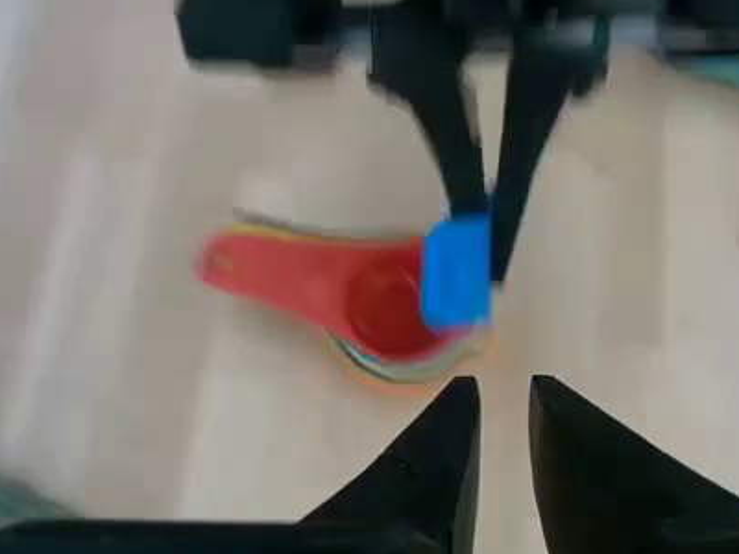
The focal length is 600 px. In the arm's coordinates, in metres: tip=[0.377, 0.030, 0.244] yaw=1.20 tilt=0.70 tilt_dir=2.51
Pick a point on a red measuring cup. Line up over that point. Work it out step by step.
Red measuring cup: pixel (342, 281)
Spot straight below the gripper: (373, 462)
Offset right in the picture ≈ -0.025 m
Offset up in the picture ≈ 0.084 m
Picture right, in the arm's axes = (cos(yaw), sin(yaw)) = (cos(1.20), sin(1.20)) = (0.362, 0.932)
Picture up, in the arm's axes = (-sin(yaw), cos(yaw)) = (-0.932, 0.362)
Move = offset right × picture right + offset up × picture up = -0.025 × (0.362, 0.932) + 0.084 × (-0.932, 0.362) = (-0.087, 0.007) m
New position = tip + move = (0.377, 0.030) + (-0.087, 0.007) = (0.290, 0.037) m
Distance to move = √((-0.087)² + 0.007²) = 0.087 m
Lined up before moving (within 0.02 m)? 0.087 ≥ 0.02, so no
